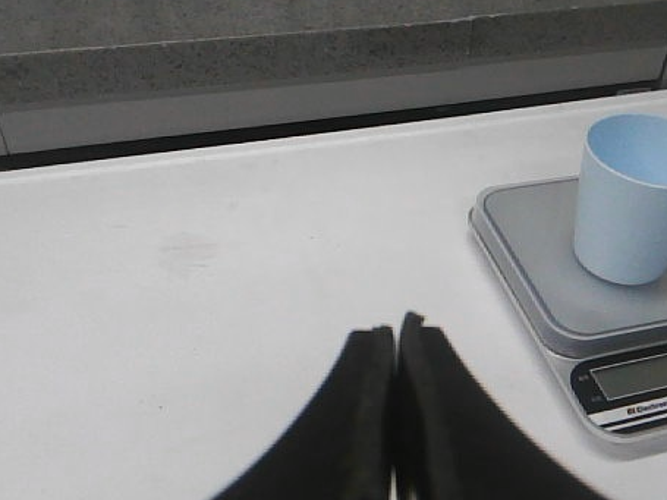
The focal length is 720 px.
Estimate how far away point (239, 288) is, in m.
0.470
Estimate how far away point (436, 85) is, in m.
0.638
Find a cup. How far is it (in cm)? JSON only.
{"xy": [651, 169], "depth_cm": 44.1}
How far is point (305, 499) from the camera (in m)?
0.067
